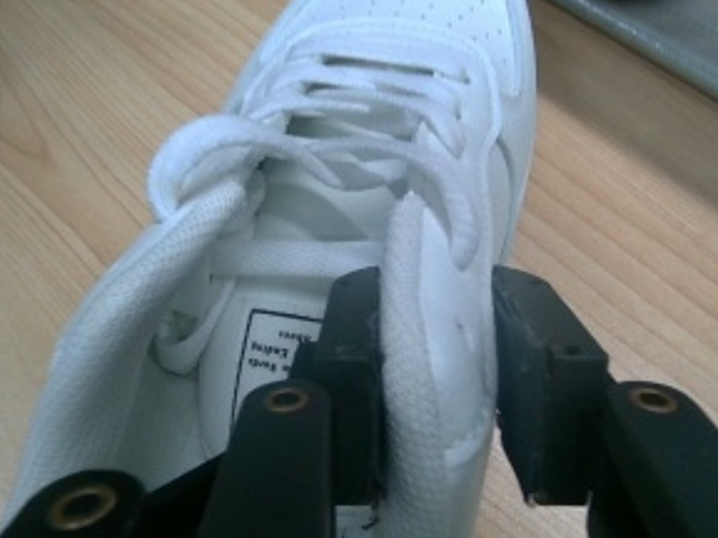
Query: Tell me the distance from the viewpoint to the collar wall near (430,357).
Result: It's 7.4 centimetres away.
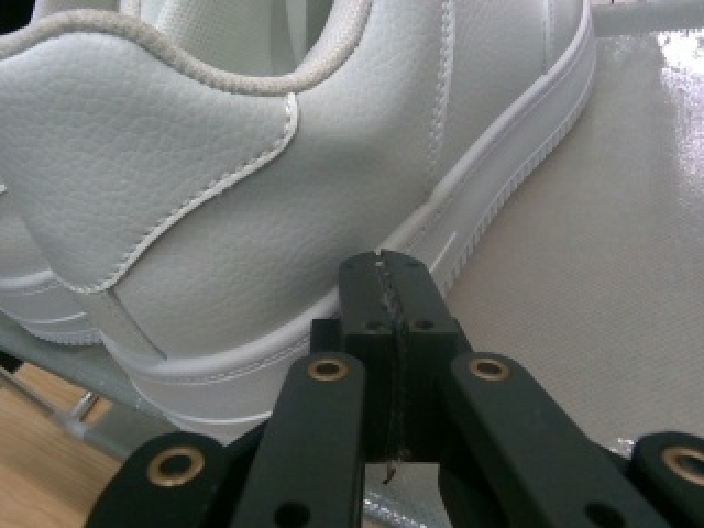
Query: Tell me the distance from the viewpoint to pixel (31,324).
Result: It's 16.2 centimetres away.
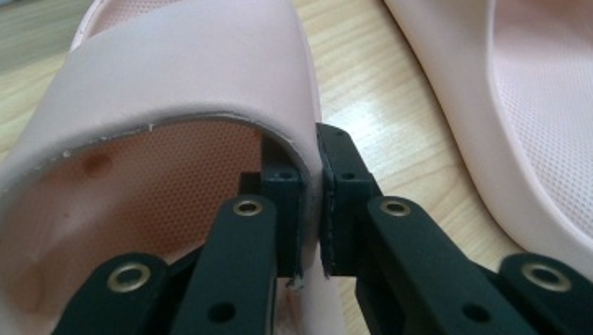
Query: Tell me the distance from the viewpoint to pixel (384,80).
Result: It's 20.0 centimetres away.
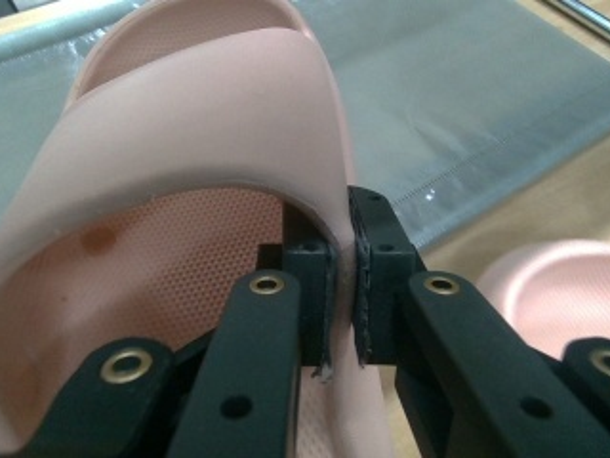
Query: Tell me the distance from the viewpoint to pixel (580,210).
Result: It's 21.4 centimetres away.
